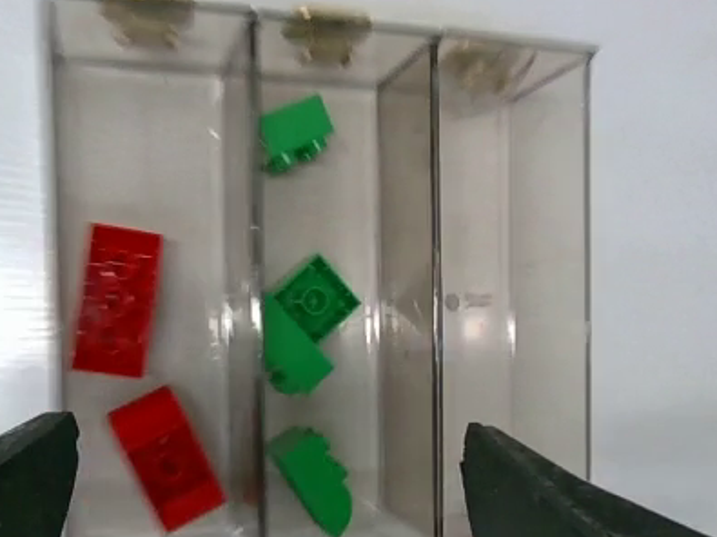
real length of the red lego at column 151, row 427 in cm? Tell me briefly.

Around 5.8 centimeters long.

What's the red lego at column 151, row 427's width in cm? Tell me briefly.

roughly 3.0 centimeters

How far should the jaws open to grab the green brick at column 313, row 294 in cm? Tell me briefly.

Close to 3.0 centimeters.

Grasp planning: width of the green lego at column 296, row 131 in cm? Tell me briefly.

About 3.3 centimeters.

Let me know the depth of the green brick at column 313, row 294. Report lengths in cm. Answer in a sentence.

I'd estimate 33.3 centimeters.

